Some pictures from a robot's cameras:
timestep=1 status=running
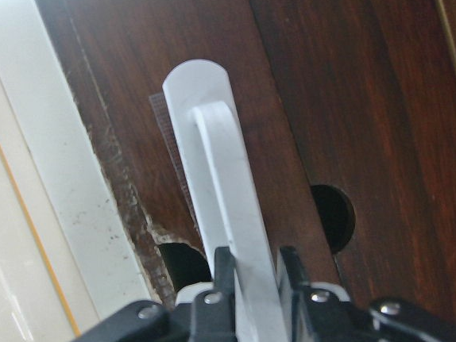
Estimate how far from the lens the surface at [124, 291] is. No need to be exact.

Roughly 7 in.

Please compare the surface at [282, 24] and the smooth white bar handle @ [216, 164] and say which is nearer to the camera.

The smooth white bar handle @ [216, 164] is in front.

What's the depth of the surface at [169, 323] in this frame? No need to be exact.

That's 4 in.

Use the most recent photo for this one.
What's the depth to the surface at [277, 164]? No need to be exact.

Roughly 7 in.

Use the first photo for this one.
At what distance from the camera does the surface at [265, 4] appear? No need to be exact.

The surface at [265, 4] sits about 7 in away.

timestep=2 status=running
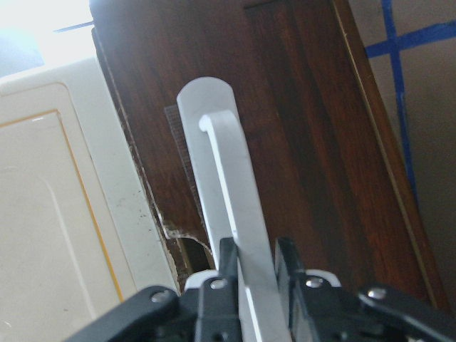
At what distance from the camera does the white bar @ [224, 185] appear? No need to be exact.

6 in from the camera.

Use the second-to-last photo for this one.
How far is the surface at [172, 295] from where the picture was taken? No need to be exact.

7 in or so.

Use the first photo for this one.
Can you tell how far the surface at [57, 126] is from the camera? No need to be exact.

Its depth is about 7 in.

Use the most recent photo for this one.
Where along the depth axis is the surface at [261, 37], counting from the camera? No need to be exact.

10 in from the camera.

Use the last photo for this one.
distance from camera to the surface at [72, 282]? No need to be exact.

Its depth is about 9 in.

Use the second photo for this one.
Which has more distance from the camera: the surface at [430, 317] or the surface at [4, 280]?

The surface at [4, 280].

